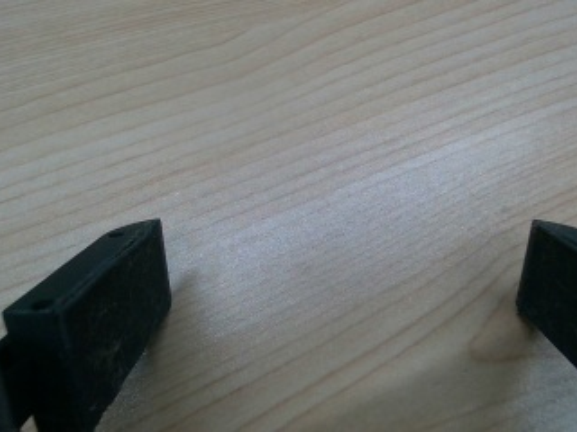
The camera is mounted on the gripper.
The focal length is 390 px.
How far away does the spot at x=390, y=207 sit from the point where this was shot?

13.4 cm

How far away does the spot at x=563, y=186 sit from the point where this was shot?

13.4 cm

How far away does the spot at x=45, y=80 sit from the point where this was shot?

15.2 cm

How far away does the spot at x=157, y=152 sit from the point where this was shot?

14.0 cm

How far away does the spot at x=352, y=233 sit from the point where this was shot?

13.1 cm

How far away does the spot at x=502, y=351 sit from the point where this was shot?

11.4 cm

